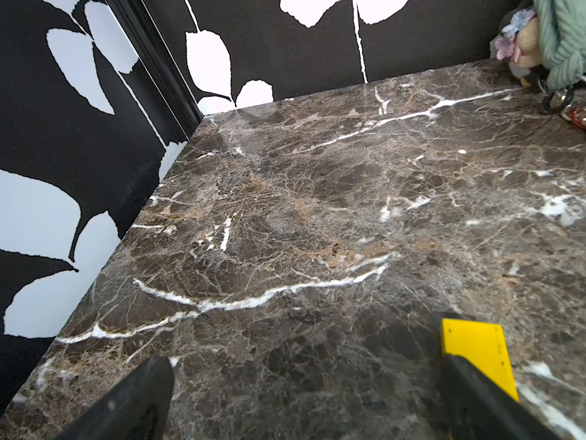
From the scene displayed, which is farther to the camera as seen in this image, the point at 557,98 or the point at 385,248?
the point at 557,98

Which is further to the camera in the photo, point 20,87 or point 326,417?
point 20,87

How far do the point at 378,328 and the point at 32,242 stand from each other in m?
0.331

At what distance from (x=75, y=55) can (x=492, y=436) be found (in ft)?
1.511

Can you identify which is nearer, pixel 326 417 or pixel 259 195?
pixel 326 417

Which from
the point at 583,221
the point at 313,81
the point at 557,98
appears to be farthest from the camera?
the point at 313,81

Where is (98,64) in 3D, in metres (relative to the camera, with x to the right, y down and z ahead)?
(-0.243, -0.184, 0.350)

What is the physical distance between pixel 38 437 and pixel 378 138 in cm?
35.8

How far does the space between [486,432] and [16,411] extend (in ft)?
0.979

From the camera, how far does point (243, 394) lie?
173 millimetres

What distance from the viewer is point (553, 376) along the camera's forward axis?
0.134m

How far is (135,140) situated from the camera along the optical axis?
15.60 inches

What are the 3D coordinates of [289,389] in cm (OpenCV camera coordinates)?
(-0.2, 9.4, 16.7)

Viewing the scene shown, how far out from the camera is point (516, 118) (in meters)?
0.256

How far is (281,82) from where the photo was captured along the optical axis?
42.5 cm

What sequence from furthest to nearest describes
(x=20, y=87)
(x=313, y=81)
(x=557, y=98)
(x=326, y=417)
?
1. (x=313, y=81)
2. (x=20, y=87)
3. (x=557, y=98)
4. (x=326, y=417)

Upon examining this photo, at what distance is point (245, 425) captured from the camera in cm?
16.2

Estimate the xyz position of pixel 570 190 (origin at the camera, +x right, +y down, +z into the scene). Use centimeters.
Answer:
(20.4, -2.0, 19.2)

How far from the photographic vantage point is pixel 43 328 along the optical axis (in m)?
0.285

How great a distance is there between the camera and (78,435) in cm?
6.5

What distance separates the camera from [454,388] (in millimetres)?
91

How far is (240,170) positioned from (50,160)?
19.5 cm

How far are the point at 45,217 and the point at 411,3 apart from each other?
0.470 metres
